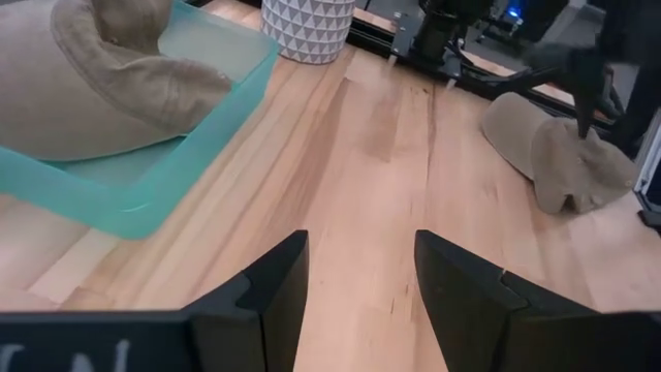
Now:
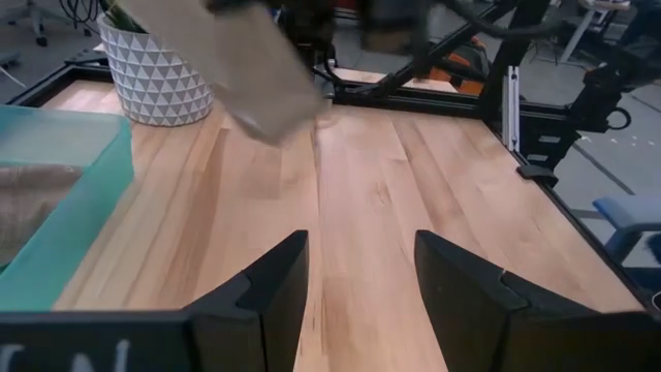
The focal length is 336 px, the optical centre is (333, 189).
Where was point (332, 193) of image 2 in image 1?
[441, 173]
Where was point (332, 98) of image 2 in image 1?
[456, 79]
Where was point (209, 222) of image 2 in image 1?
[323, 163]
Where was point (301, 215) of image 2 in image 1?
[408, 185]
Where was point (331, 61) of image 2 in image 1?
[460, 41]
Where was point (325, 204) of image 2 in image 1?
[433, 181]
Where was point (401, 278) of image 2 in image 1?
hidden
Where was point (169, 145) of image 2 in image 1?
[296, 79]
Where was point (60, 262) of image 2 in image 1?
[202, 156]
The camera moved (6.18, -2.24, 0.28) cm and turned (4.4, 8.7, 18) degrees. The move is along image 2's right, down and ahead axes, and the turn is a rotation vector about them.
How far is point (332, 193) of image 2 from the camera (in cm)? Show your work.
Match in image 1: (441, 173)
Lens distortion: small
Corrected for the turn = (441, 173) rotated by (-4.4, -8.7, -18) degrees = (382, 175)
Parallax in x = 382 - 332 = 50 px
Pixels from centre = 382 - 333 = 49 px
Depth = (focal length × move right - pixels from centre × move ahead) / parallax = (336 × 6.18 - 49 × 0.28) / 50 = (2076.48 - 13.72) / 50 = 2062.76 / 50 = 41.3 cm
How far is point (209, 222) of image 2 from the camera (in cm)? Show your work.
Match in image 1: (323, 163)
Lens distortion: small
Corrected for the turn = (323, 163) rotated by (-4.4, -8.7, -18) degrees = (269, 201)
Parallax in x = 269 - 209 = 60 px
Pixels from centre = 269 - 333 = -64 px
Depth = (focal length × move right - pixels from centre × move ahead) / parallax = (336 × 6.18 - (-64) × 0.28) / 60 = (2076.48 - (-17.92)) / 60 = 2094.4 / 60 = 34.9 cm
